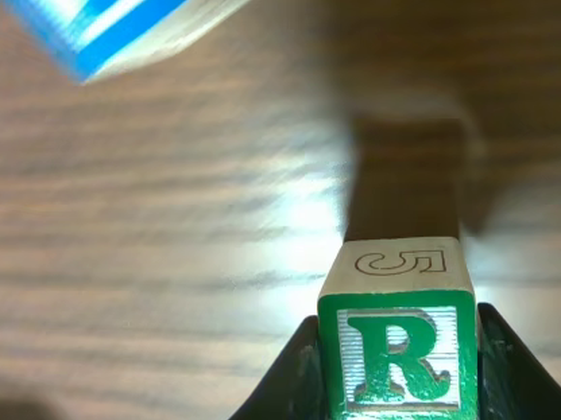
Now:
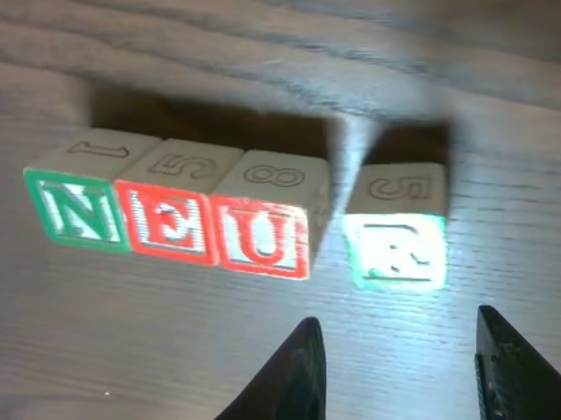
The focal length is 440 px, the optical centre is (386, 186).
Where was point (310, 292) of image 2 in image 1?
out of view
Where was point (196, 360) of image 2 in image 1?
out of view
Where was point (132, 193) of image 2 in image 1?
out of view
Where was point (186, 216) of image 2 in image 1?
out of view
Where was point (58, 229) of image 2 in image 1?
out of view
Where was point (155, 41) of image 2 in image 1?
out of view
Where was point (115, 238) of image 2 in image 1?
out of view
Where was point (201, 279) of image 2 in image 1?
out of view
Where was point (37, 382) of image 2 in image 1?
out of view
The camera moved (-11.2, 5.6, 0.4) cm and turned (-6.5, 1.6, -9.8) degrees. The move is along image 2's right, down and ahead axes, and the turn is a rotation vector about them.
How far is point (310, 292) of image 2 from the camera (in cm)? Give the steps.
Same point in image 1: out of view, so can't triangulate
Estimated depth ~ 18.9 cm
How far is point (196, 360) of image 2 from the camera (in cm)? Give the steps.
Same point in image 1: out of view, so can't triangulate
Estimated depth ~ 22.6 cm
